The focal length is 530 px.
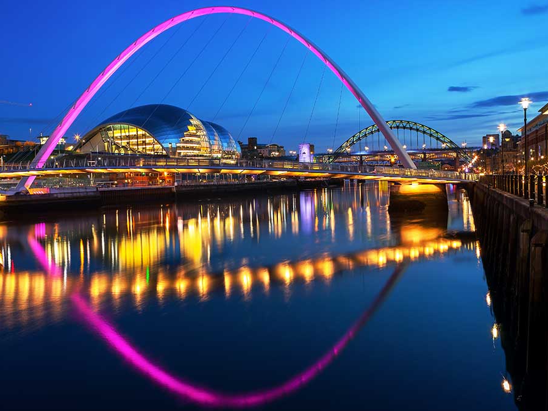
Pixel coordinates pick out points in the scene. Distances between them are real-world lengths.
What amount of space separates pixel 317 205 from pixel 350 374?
2001 inches

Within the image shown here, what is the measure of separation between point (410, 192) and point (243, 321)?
34.8 meters

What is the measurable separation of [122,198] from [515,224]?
55.1 m

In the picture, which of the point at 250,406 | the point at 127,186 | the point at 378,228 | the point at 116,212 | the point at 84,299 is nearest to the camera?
the point at 250,406

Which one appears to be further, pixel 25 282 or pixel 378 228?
pixel 378 228

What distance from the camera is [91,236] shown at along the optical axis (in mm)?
34193

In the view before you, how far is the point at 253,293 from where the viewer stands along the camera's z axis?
58.3 ft

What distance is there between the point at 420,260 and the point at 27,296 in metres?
15.9

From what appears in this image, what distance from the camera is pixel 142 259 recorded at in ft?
82.2

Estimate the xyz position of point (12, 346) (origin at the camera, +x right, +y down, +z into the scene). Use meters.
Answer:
(-6.15, 3.31, 12.46)

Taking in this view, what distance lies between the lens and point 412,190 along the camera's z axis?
46604mm

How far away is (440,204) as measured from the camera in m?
46.9

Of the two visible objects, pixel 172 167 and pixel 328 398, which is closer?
pixel 328 398

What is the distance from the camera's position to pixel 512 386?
33.0ft

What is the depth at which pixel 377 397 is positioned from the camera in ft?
31.5

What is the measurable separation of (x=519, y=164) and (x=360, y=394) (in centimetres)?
6971

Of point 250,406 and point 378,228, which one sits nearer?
point 250,406

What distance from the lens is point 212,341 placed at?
1272 centimetres

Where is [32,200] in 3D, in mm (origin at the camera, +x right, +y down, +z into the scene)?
(-23510, -443, 51348)

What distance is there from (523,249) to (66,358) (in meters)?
10.8

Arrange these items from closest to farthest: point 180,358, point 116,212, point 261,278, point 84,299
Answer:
point 180,358
point 84,299
point 261,278
point 116,212

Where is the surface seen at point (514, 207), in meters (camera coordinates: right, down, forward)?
(7.48, 0.06, 16.92)

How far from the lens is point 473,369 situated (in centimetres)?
1092
